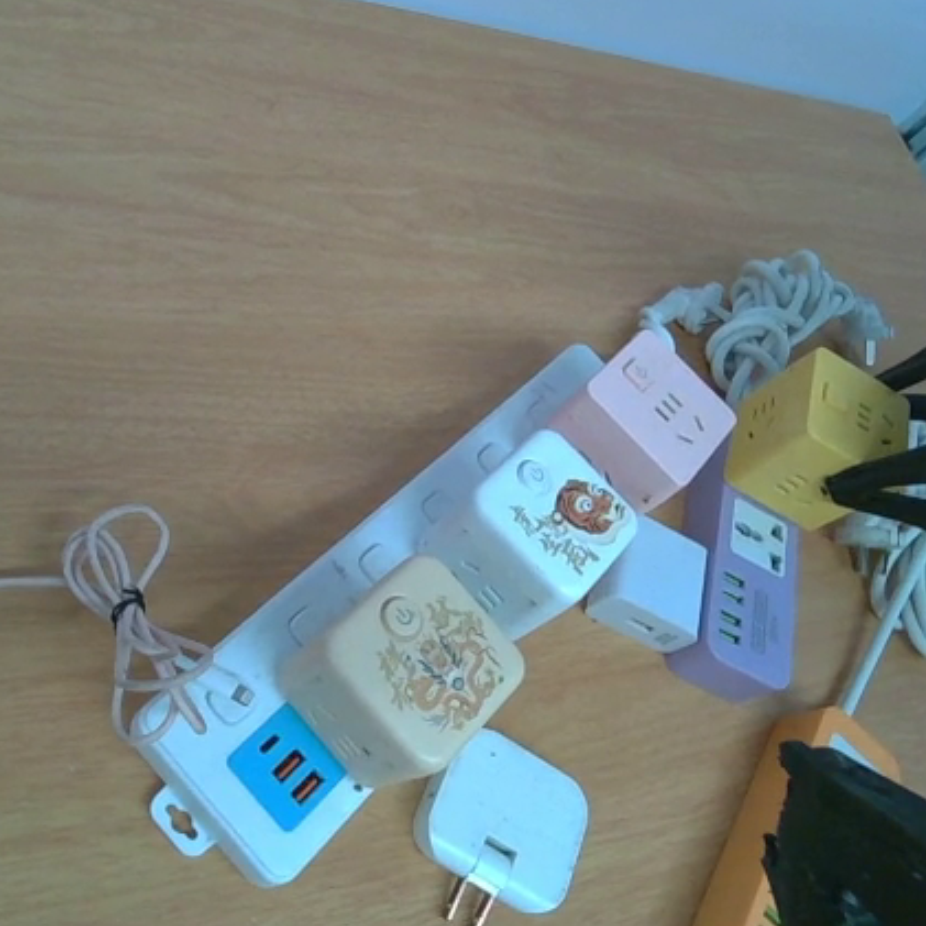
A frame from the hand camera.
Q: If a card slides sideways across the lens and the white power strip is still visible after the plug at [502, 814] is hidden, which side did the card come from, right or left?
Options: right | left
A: right
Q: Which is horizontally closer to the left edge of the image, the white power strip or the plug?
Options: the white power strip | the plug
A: the white power strip
